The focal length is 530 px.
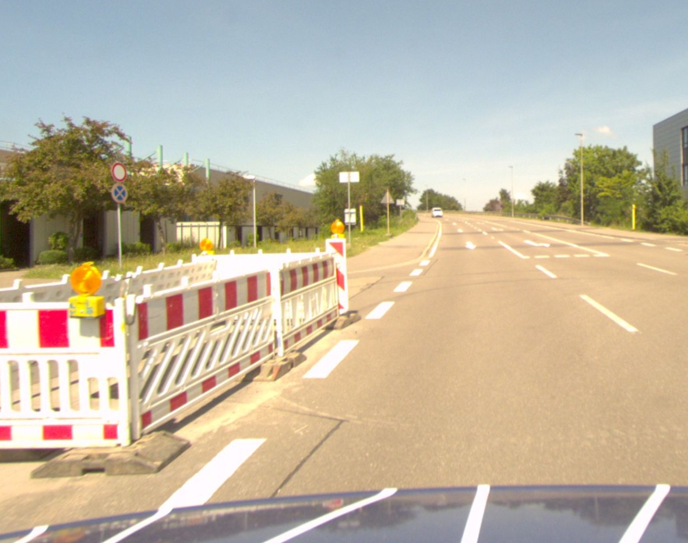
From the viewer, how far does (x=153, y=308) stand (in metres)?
7.24

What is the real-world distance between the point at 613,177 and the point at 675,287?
36709 millimetres

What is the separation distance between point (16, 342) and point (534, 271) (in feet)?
42.8

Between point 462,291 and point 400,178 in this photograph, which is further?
point 400,178

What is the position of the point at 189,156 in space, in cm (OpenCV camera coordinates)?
(-1366, -1120, 5549)

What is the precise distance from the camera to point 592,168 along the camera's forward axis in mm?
43078

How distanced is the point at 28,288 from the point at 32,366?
14.1 m

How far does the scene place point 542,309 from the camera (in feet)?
28.9

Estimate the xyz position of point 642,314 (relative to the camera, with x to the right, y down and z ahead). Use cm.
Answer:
(475, 74, 762)

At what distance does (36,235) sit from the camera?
28.1m

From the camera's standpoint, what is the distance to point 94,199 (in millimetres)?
24136

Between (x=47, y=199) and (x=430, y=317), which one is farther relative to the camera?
(x=47, y=199)

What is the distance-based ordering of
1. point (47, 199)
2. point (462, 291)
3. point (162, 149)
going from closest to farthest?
point (462, 291)
point (47, 199)
point (162, 149)

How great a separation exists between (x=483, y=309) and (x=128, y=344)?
20.7ft

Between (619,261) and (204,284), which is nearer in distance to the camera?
(204,284)

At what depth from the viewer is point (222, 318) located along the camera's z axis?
5201 mm

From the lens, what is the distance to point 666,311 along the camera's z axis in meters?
7.85

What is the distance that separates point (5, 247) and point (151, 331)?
30.8m

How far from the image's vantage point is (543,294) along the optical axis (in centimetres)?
1033

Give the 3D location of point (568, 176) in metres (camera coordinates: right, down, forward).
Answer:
(26.47, -10.96, 57.42)

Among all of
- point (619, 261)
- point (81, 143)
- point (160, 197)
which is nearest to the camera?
point (619, 261)

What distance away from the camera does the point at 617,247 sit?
22270 millimetres

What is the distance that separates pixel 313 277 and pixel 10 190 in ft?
57.5
